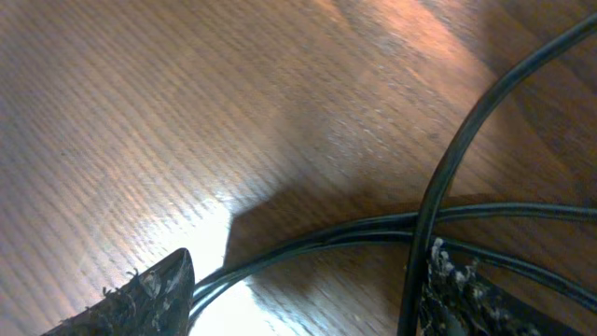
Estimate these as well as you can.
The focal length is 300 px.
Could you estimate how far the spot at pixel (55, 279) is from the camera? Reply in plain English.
The distance between the lens and the spot at pixel (55, 279) is 0.130 metres.
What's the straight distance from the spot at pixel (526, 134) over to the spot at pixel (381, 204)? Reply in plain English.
Between the spot at pixel (526, 134) and the spot at pixel (381, 204), the distance is 0.047 metres.
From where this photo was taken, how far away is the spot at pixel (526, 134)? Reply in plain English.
Seen from the camera, the spot at pixel (526, 134) lies at a depth of 0.089 metres.
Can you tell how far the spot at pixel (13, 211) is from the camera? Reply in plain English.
The z-distance from the camera to the spot at pixel (13, 211) is 0.136 metres.
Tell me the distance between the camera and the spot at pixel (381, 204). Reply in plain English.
In this image, the depth of the spot at pixel (381, 204) is roughly 0.099 metres.
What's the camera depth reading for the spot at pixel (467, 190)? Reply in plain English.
From where the picture was taken, the spot at pixel (467, 190) is about 0.093 metres away.
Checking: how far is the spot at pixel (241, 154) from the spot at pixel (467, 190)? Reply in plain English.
The estimated distance from the spot at pixel (467, 190) to the spot at pixel (241, 154) is 0.076 metres.
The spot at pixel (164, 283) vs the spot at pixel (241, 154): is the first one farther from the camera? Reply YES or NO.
NO.
